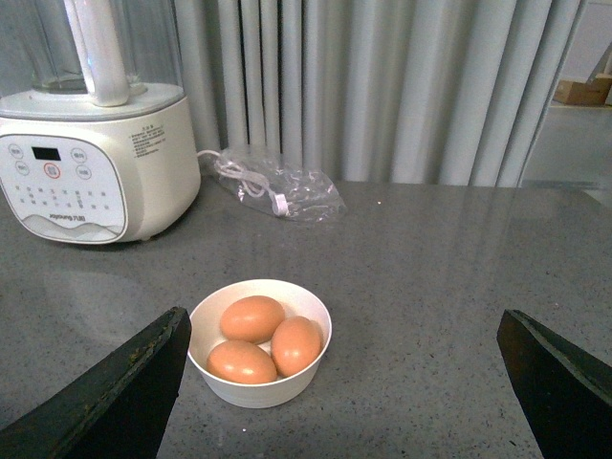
**Question:** how far is the white bowl at <260, 386> in front of gripper along the direction its pointing
**Answer:** 101mm.

**Question:** Operator here: in the gripper camera, should I jog up or down to aim at the white bowl at <260, 386>?
**Answer:** Down.

**Question:** Quick one: lateral offset from the jaws to the white bowl at <260, 386>?
**Answer:** 41mm to the left.

